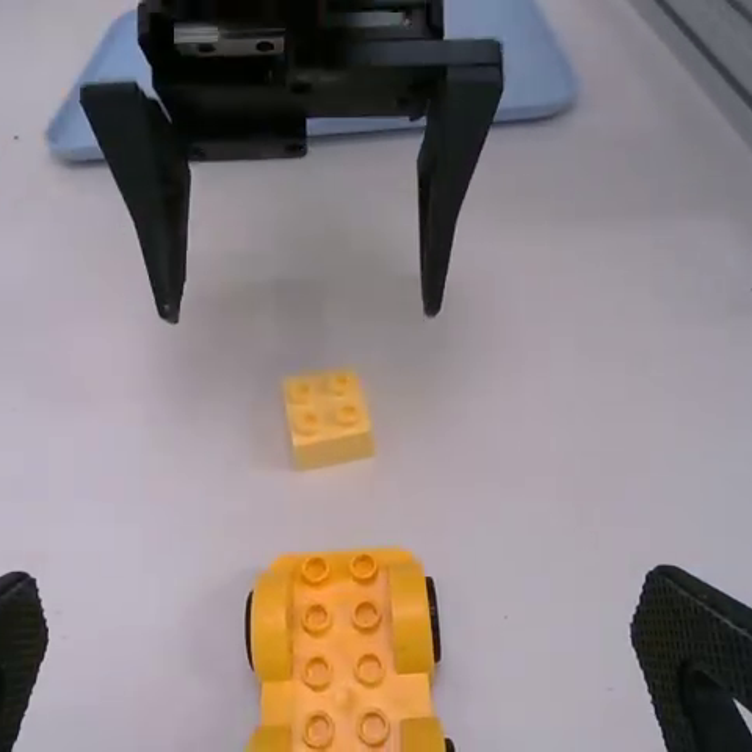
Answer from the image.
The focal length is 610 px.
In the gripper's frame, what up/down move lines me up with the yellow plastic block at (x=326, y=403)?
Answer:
Move the gripper 0.048 m down.
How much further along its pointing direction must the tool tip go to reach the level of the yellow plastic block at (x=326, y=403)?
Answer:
0.155 m in the pointing direction.
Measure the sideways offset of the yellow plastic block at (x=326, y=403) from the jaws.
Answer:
Roughly 0.005 m left.
